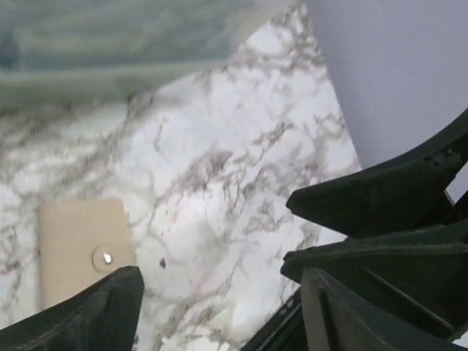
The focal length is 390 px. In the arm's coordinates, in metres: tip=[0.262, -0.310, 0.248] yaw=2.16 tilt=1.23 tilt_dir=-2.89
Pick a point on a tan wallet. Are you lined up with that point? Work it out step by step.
Tan wallet: pixel (86, 237)
Spot straight below the gripper: (35, 297)
Gap right in the image ≈ 0.034 m
Gap up in the image ≈ 0.053 m
Image right, in the arm's axes = (cos(yaw), sin(yaw)) = (cos(2.16), sin(2.16)) = (-0.556, 0.831)
Image up, in the arm's axes = (-sin(yaw), cos(yaw)) = (-0.831, -0.556)
Move = gap right * image right + gap up * image up = 0.034 * (-0.556, 0.831) + 0.053 * (-0.831, -0.556) = (-0.063, -0.001) m
Goal = tip + move = (0.262, -0.310) + (-0.063, -0.001) = (0.199, -0.311) m
Distance to move = sqrt((-0.063)^2 + (-0.001)^2) = 0.063 m
Lined up (within 0.02 m)? 0.063 >= 0.02, so no
